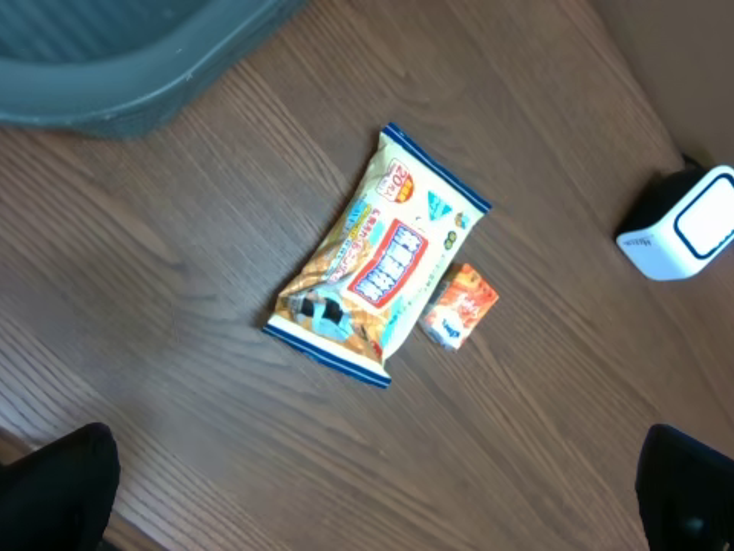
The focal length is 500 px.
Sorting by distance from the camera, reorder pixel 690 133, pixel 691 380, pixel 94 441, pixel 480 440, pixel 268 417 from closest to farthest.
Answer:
pixel 94 441
pixel 268 417
pixel 480 440
pixel 690 133
pixel 691 380

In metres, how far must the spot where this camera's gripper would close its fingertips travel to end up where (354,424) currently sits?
0.405

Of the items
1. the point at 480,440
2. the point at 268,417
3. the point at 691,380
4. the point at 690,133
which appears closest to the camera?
the point at 268,417

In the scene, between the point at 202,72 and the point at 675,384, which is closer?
the point at 202,72

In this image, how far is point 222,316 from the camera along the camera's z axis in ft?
1.431

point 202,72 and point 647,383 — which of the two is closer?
point 202,72

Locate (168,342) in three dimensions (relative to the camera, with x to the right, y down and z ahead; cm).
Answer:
(-16.8, 5.7, 42.1)

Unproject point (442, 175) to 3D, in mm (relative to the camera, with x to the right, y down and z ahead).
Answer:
(73, -97, 483)

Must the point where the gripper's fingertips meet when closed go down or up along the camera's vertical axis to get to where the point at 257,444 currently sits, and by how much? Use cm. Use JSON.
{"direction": "down", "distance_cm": 12.0}

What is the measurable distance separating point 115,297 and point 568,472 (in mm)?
527

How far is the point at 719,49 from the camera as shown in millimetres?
526

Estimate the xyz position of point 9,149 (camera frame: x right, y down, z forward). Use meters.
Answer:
(-0.272, -0.096, 0.376)

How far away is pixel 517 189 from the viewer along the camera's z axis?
547mm

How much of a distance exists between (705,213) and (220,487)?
58.2cm

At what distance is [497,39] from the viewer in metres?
0.532

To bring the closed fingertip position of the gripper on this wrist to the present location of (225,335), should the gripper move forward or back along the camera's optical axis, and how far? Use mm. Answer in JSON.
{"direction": "forward", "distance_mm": 343}

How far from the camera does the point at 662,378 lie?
641 millimetres

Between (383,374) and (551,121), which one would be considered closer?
(383,374)

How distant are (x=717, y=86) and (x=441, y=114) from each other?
32.6 centimetres

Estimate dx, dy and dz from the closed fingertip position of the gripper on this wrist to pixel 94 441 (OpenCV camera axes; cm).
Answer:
(-4.8, -0.5, -0.8)

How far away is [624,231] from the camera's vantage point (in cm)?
58.8

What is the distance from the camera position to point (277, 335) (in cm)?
42.4

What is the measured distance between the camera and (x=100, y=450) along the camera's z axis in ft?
0.291

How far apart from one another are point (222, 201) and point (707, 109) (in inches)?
22.17

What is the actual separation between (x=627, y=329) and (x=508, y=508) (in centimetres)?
26.3

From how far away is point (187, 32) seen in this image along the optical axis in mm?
314

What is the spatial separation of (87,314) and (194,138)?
0.556 feet
